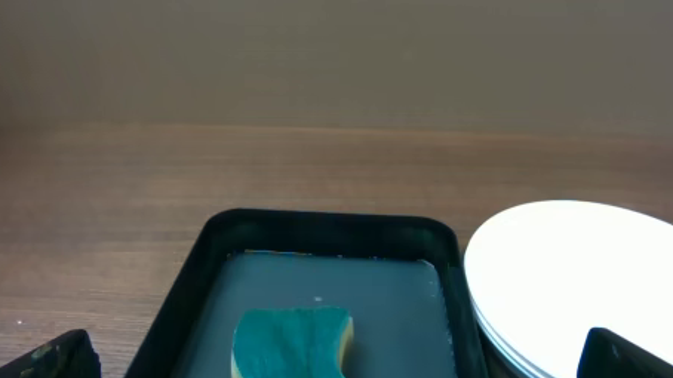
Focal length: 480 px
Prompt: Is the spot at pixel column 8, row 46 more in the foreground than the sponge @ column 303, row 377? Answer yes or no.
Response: No.

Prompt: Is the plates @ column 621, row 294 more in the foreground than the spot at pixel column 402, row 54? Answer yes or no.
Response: Yes.

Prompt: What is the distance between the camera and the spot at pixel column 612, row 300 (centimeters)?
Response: 32.5 centimeters.

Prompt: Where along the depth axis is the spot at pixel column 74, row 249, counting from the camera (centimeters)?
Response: 39.3 centimeters.

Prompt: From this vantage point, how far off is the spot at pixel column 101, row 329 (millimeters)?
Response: 319 millimeters.

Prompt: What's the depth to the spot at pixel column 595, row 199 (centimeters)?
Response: 45.9 centimeters.

